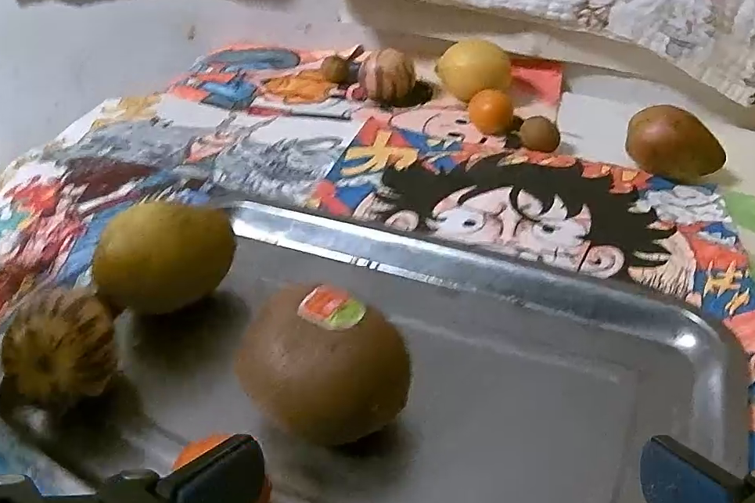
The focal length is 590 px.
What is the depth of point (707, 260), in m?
0.315
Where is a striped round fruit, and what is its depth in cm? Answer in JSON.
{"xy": [60, 359], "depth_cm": 18.7}
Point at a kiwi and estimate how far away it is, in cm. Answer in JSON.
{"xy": [321, 362], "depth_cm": 18.6}
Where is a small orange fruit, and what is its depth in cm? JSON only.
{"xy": [490, 108], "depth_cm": 42.3}
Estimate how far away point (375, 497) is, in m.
0.196
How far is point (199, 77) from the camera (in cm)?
49.5
